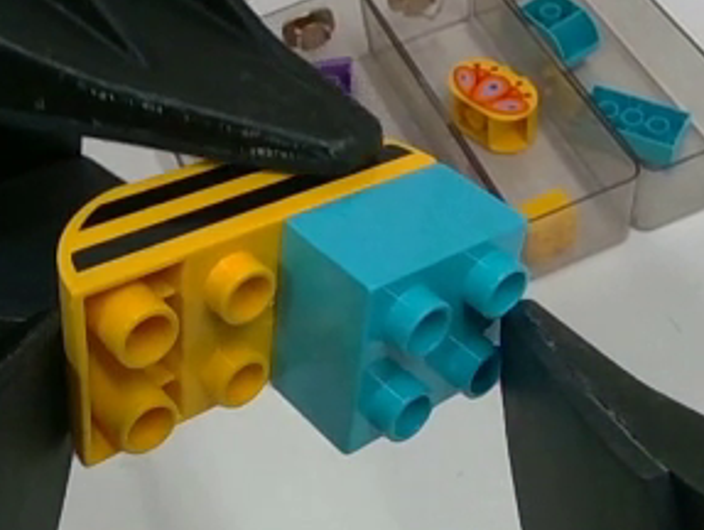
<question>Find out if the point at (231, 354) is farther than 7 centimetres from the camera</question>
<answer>Yes.</answer>
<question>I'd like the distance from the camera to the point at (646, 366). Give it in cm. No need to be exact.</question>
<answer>53 centimetres.</answer>
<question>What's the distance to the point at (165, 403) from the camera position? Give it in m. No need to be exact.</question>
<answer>0.13 metres.</answer>
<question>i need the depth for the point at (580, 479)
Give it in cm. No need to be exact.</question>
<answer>10 centimetres.</answer>
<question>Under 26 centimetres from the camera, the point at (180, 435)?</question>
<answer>No.</answer>
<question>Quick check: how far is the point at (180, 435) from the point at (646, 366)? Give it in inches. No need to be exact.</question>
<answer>10 inches.</answer>
